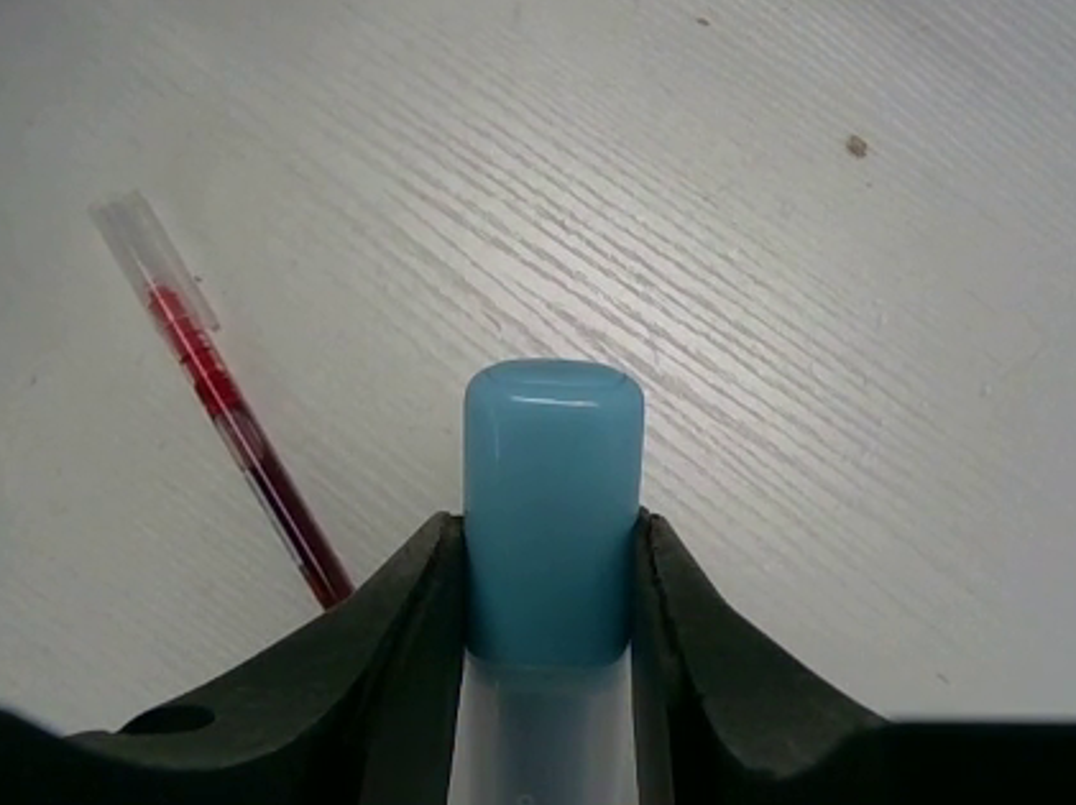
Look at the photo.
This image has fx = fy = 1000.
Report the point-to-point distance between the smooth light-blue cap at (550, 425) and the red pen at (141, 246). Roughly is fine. 20 cm
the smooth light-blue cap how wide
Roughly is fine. 2 cm
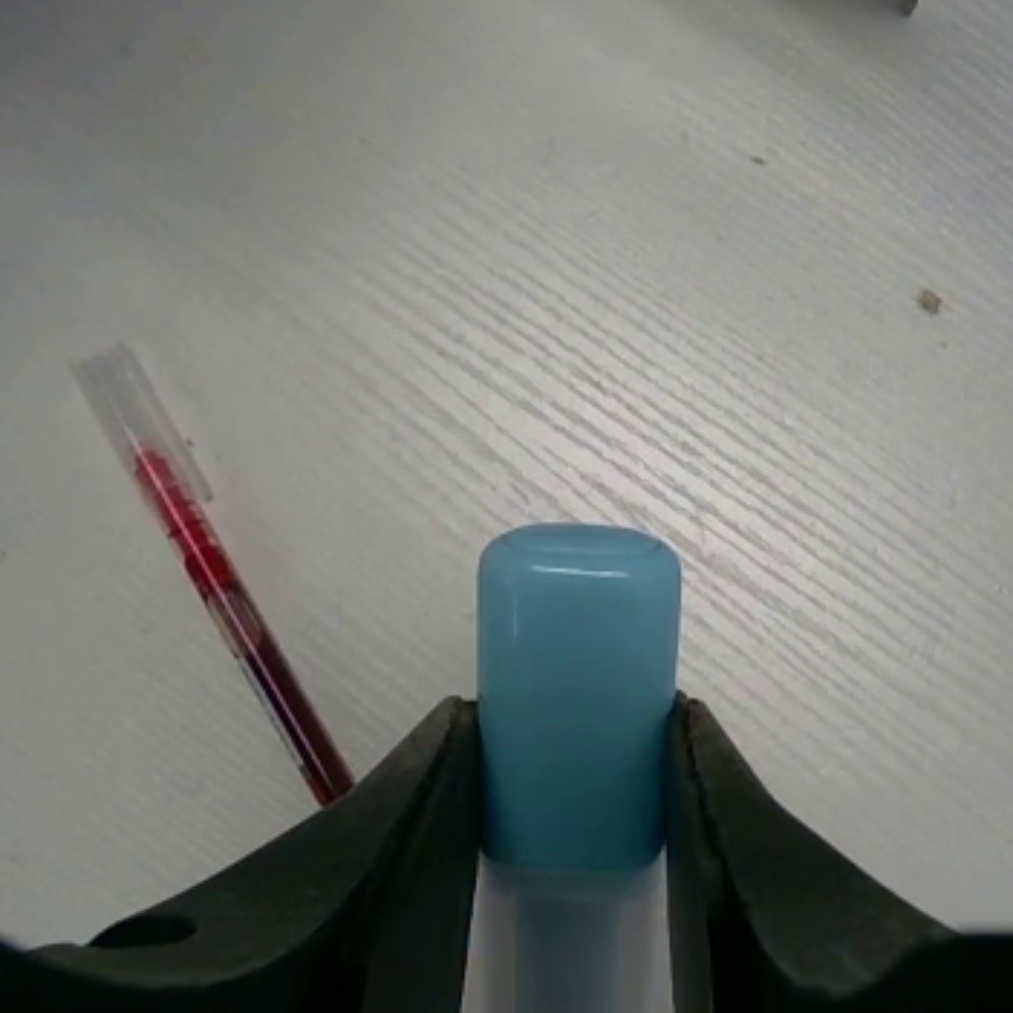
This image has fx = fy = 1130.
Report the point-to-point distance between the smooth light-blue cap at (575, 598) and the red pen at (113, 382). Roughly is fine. 20 cm
